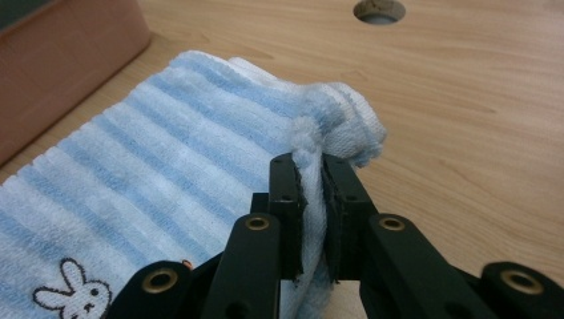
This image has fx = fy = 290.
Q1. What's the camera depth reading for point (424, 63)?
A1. 23.3 centimeters.

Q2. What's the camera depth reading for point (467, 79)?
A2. 21.8 centimeters.

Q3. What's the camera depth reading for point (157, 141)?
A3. 14.2 centimeters.

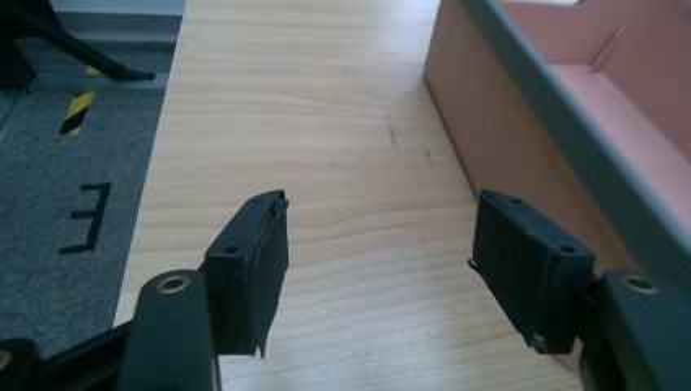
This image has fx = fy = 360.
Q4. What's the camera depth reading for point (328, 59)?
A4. 29.6 centimeters.

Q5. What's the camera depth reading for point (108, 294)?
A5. 74.3 centimeters.

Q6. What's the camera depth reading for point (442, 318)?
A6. 16.8 centimeters.

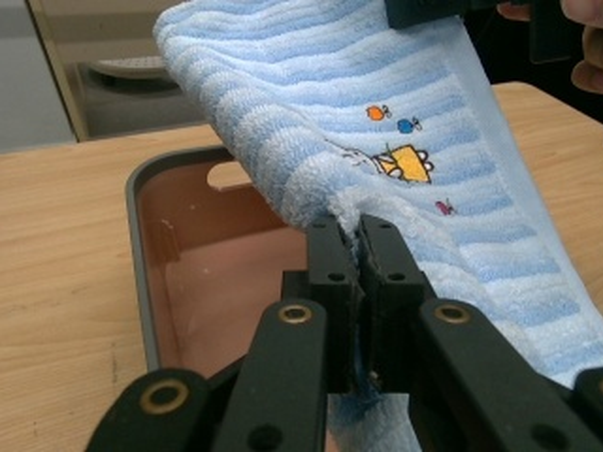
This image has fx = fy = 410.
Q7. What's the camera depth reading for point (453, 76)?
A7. 19.9 centimeters.

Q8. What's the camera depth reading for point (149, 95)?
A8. 171.7 centimeters.

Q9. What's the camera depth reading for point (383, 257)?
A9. 8.7 centimeters.

